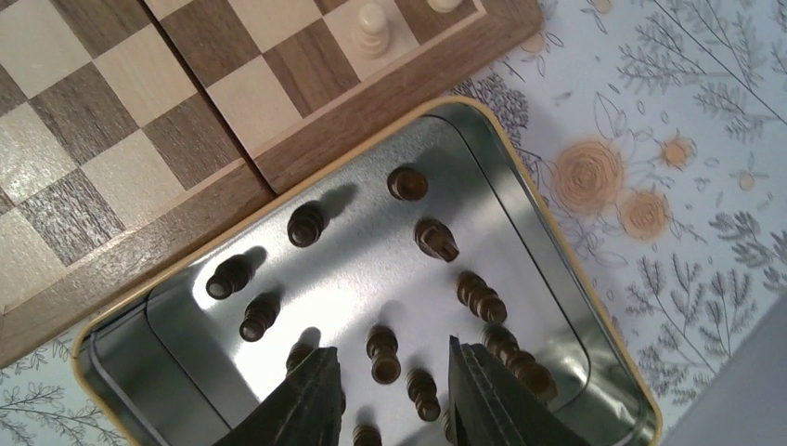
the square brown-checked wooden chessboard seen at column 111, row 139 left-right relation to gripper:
left
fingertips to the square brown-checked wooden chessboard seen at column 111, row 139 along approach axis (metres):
0.087
